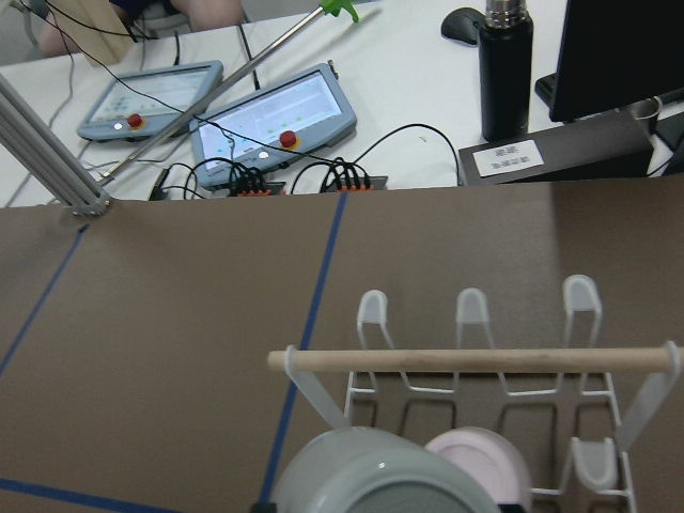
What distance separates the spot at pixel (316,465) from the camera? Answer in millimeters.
139

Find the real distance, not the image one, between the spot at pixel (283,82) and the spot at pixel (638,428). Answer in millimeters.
851

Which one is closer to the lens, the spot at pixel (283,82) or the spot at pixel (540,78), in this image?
spot at pixel (540,78)

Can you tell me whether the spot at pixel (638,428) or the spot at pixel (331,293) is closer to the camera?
spot at pixel (638,428)

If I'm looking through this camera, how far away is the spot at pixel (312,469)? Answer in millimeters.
139

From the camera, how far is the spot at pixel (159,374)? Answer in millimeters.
553

